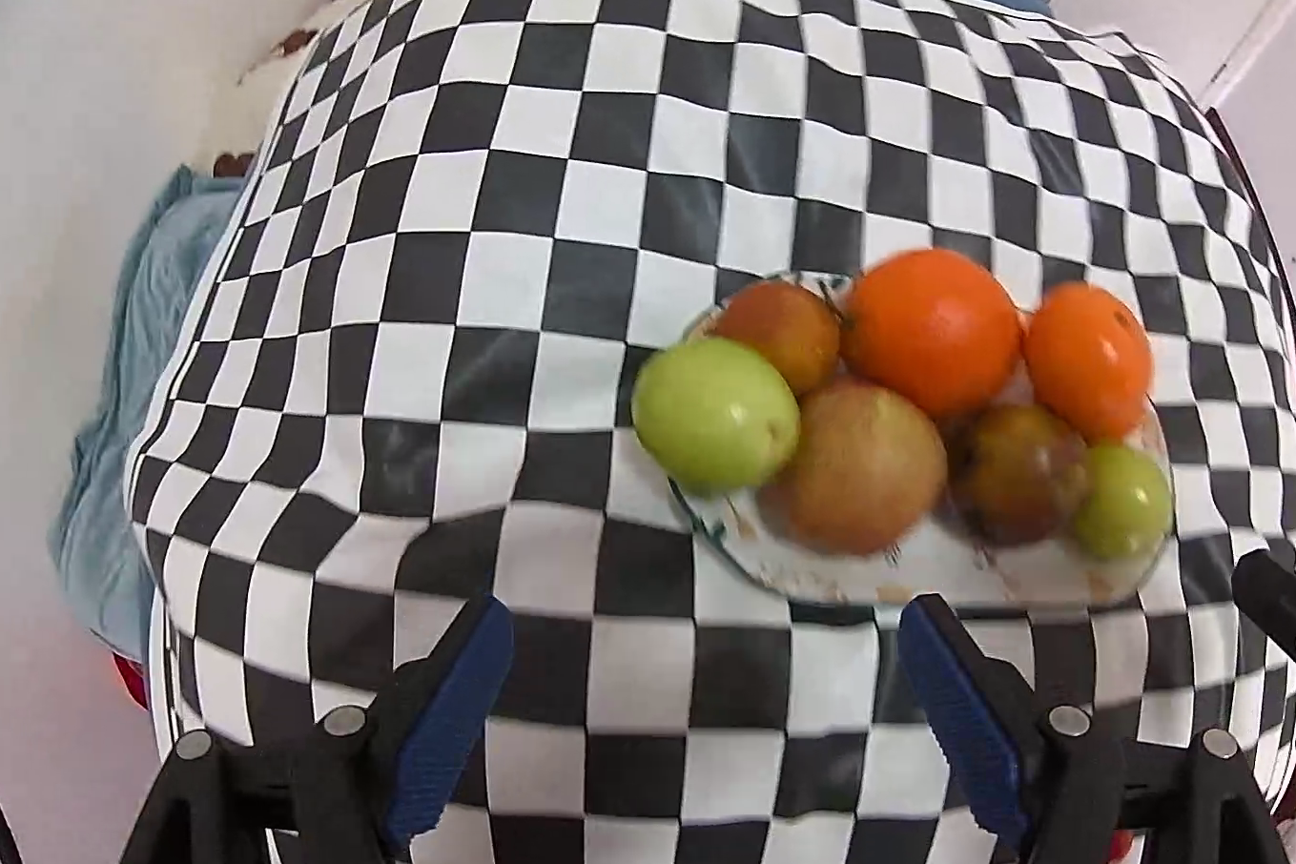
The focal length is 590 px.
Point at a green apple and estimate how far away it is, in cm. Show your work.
Pixel: (716, 414)
Edges: (659, 352), (771, 476)
Size in the image = √((771 - 659)² + (476 - 352)²) = 167 px
Real size ≈ 5.8 cm
Depth = focal length · real size / size in the image = 590 · 5.8 / 167 = 20.5 cm
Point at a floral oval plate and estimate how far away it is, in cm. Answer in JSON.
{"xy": [938, 556], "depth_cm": 24.1}
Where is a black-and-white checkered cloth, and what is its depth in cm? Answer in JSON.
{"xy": [706, 818], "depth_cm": 20.6}
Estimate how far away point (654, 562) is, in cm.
22.6
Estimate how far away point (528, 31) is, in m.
0.25
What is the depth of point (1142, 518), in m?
0.21
